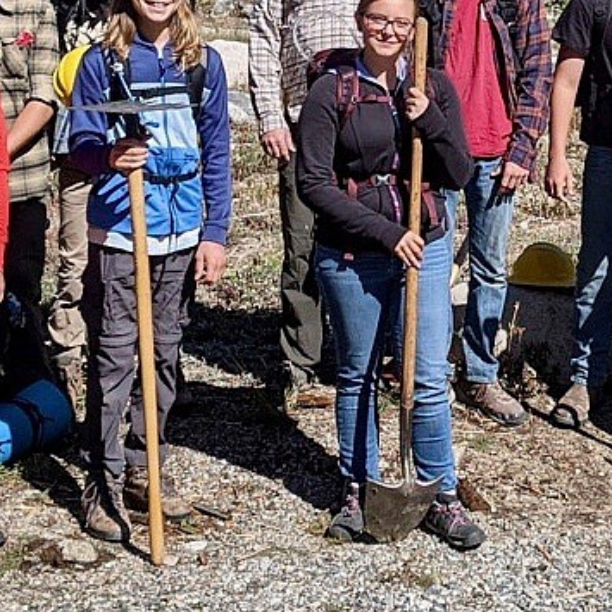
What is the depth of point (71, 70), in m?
5.00
